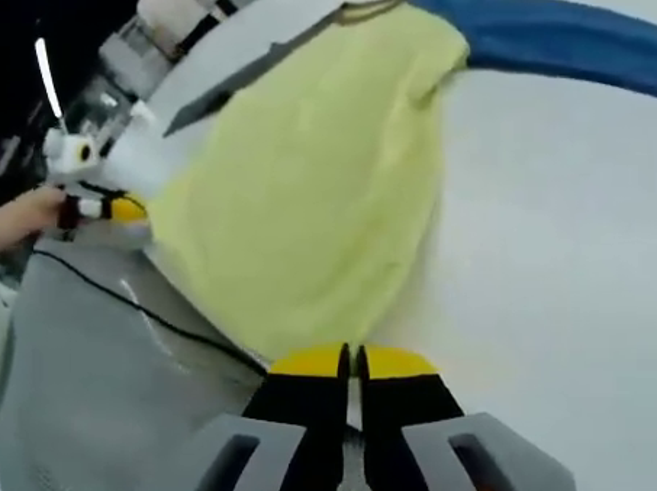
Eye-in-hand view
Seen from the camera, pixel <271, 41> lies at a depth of 490 mm.
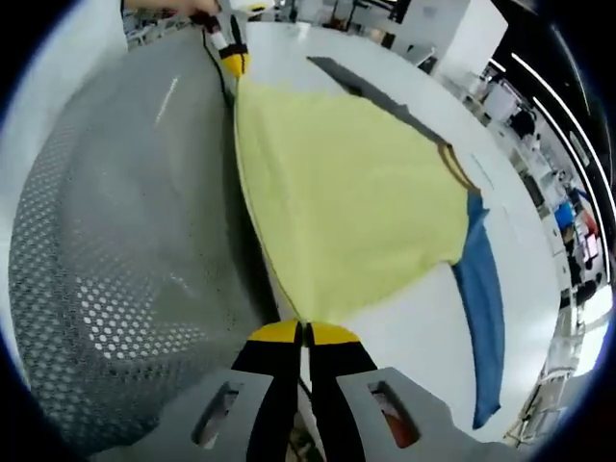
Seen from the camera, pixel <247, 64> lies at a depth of 256 mm.
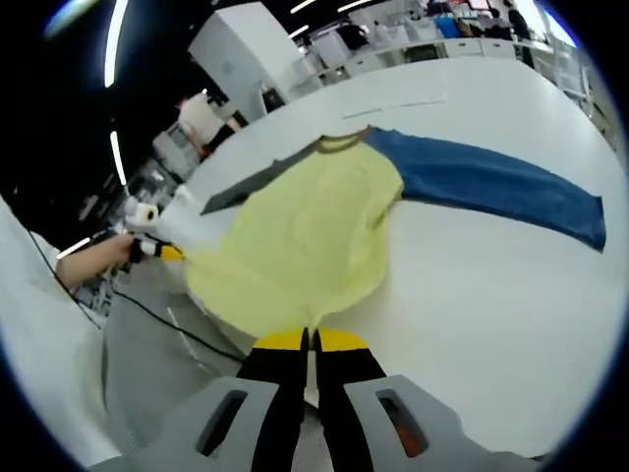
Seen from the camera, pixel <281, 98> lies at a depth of 2458 mm.
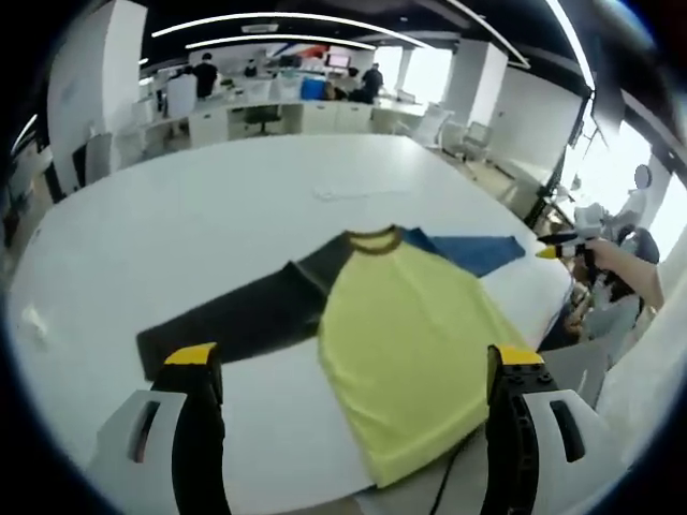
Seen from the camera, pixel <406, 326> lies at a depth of 344 mm.
